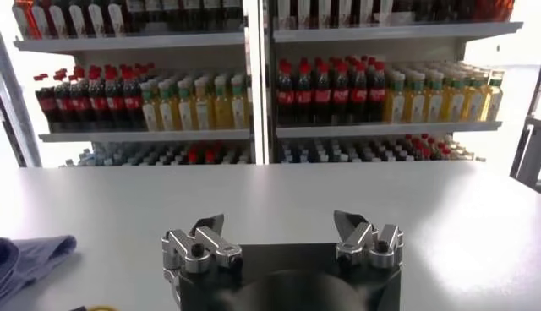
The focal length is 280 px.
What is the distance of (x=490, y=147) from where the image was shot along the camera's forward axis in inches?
61.51

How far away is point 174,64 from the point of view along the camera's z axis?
138.4cm

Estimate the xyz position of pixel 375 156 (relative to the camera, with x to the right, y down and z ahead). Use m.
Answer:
(0.457, 0.000, 1.234)

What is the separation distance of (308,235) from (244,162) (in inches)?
32.99

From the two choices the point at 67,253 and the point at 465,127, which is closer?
the point at 67,253

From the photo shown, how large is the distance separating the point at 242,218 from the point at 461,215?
0.33 metres

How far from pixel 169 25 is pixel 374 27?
76.1cm

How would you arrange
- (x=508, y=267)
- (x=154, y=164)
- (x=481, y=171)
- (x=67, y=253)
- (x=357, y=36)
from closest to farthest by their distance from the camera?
(x=508, y=267) → (x=67, y=253) → (x=481, y=171) → (x=357, y=36) → (x=154, y=164)

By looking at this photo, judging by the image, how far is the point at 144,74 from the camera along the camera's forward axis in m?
1.19

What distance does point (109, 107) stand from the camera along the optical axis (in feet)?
3.69

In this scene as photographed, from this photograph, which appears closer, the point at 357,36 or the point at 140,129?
the point at 357,36

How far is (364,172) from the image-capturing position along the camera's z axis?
555 millimetres

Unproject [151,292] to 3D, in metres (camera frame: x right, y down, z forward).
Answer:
(-0.131, 0.146, 0.295)

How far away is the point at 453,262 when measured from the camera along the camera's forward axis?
1.068ft

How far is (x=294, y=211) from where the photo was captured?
43.3cm

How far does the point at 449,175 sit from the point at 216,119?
0.85 meters

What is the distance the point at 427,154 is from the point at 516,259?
34.78 inches

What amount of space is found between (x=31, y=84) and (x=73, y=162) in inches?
35.39

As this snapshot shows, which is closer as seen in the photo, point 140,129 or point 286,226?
point 286,226

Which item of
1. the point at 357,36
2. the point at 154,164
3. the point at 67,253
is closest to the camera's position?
the point at 67,253

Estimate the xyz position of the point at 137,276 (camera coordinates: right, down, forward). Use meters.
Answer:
(-0.157, 0.138, 0.317)

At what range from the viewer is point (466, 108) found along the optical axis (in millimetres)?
1072

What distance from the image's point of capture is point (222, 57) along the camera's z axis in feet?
4.48
